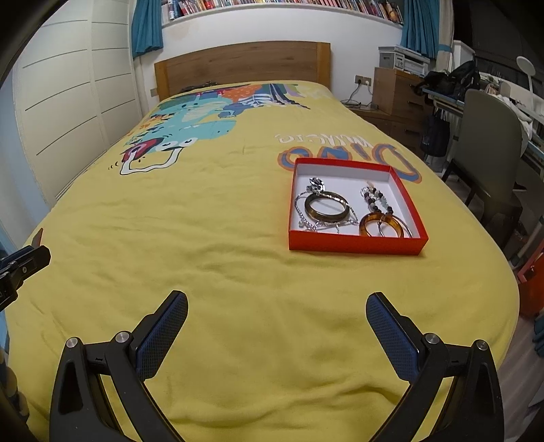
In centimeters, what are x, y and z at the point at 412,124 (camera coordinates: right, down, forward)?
(118.1, -94.0, 137.1)

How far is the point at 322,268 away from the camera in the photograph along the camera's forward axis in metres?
0.260

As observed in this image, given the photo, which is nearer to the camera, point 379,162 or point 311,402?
point 311,402

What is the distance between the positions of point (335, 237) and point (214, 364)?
20.6 centimetres

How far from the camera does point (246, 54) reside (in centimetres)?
128.0

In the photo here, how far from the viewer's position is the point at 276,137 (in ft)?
1.891

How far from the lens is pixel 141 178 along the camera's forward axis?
46.1 cm

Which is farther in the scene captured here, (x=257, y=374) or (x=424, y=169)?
(x=424, y=169)

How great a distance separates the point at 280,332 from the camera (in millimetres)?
198

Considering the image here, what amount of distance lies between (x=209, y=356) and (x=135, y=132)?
50.00 inches

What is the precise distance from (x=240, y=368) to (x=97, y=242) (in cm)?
37.3

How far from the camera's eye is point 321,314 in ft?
0.690

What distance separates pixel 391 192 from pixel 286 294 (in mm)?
299

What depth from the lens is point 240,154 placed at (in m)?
0.495

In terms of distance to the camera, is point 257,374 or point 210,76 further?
point 210,76

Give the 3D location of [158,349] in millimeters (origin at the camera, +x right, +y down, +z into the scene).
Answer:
(-50, 49, 69)

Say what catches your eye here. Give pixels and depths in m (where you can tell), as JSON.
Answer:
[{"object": "yellow bedspread", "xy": [221, 238], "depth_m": 0.299}, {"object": "beaded bracelet", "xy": [376, 201]}, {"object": "silver chain", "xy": [302, 216]}, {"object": "amber bangle", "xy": [381, 225]}, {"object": "chair", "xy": [489, 142]}, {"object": "red box", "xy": [357, 245], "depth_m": 0.264}]

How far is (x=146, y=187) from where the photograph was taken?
0.422 metres
